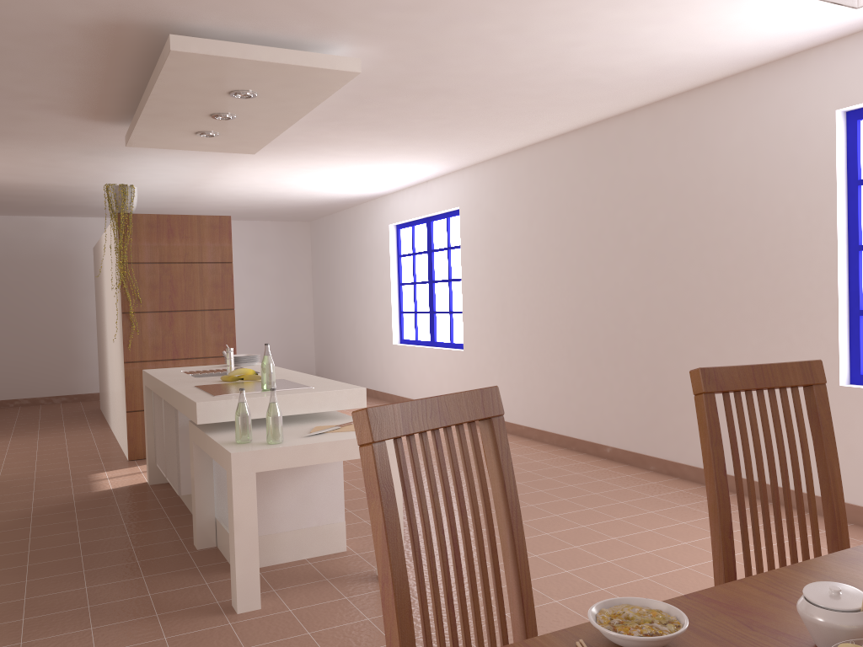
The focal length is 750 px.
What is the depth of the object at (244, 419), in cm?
317.6
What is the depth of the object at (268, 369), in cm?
373.8
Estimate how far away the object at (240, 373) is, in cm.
428.6
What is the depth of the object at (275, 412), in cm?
313.8
